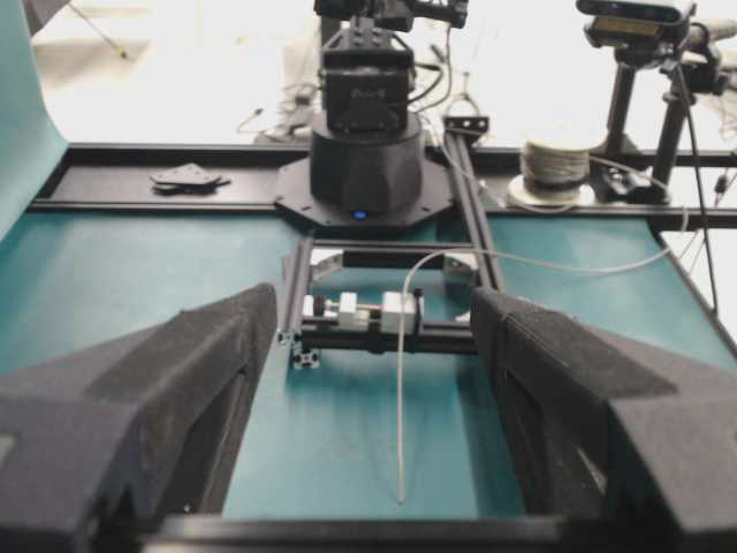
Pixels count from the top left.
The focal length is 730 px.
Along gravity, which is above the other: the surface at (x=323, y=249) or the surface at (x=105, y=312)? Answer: surface at (x=323, y=249)
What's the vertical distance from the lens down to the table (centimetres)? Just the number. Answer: 37.9
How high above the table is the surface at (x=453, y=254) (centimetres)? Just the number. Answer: 2.9
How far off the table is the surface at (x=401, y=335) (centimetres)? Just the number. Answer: 3.6
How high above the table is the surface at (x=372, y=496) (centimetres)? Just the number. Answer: 0.0
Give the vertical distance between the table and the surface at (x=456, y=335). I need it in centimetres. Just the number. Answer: 3.0
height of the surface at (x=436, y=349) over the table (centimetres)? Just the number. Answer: 1.8
